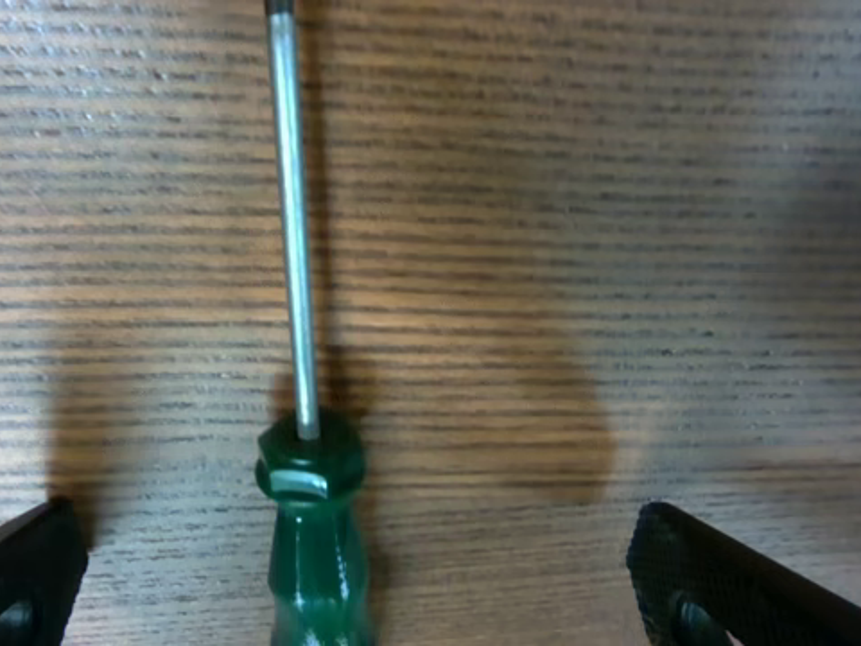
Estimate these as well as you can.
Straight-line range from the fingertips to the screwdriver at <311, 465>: 1 inch.
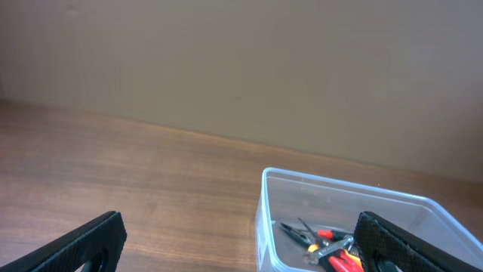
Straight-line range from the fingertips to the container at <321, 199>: 14 inches.
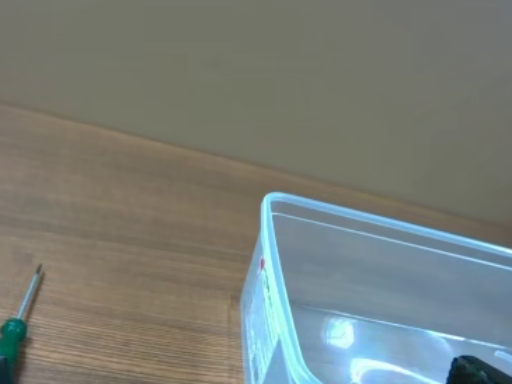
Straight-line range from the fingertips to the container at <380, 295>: 12 inches.
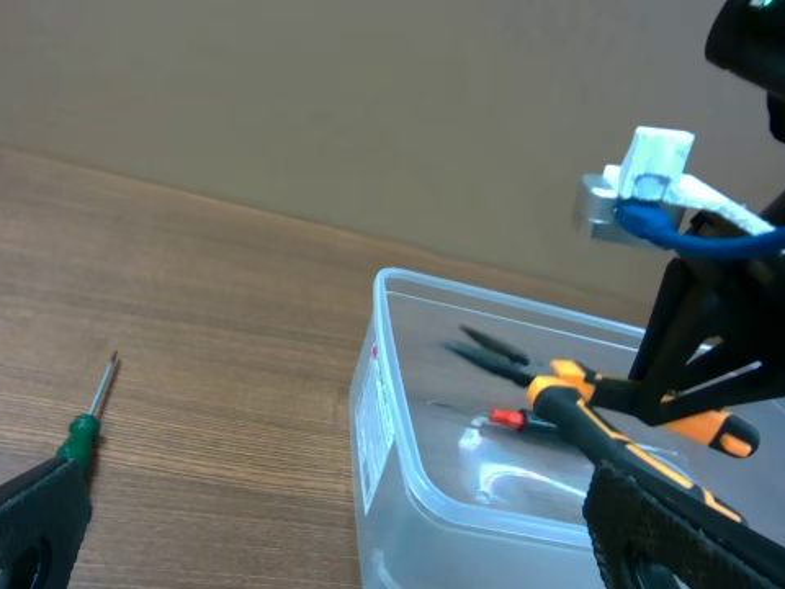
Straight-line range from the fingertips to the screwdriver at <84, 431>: 9 inches.
